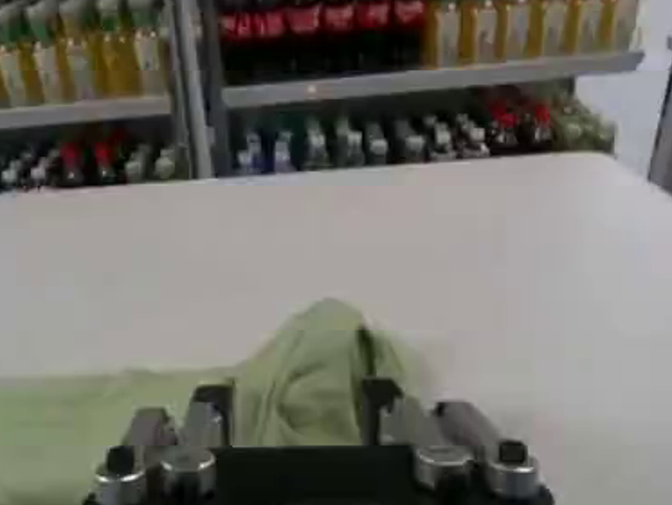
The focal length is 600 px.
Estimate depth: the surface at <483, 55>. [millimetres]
~1291 millimetres.
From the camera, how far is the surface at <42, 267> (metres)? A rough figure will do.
~0.46 metres.
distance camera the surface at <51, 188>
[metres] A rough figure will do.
~1.31 metres.
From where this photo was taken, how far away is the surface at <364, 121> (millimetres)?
~1519 millimetres.
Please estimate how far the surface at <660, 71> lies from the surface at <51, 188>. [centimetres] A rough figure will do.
~173 centimetres.
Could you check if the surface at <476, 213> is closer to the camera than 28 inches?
Yes.
